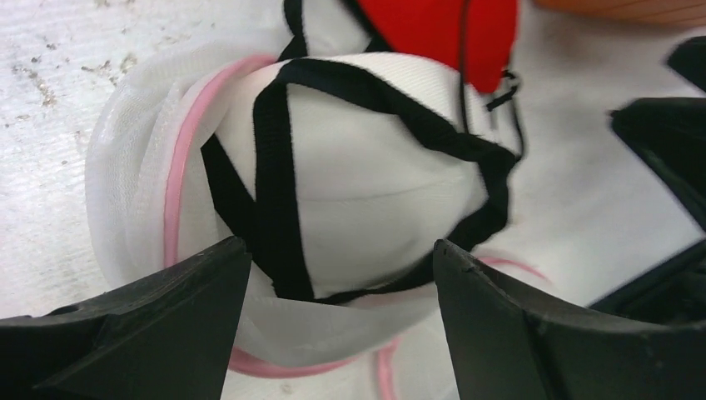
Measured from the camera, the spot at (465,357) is 10.4 centimetres away.
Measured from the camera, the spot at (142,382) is 7.5 centimetres away.
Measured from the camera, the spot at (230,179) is 15.2 centimetres away.
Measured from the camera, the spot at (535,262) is 28.0 centimetres away.
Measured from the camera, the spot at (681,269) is 33.3 centimetres away.
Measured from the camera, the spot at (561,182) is 28.3 centimetres away.
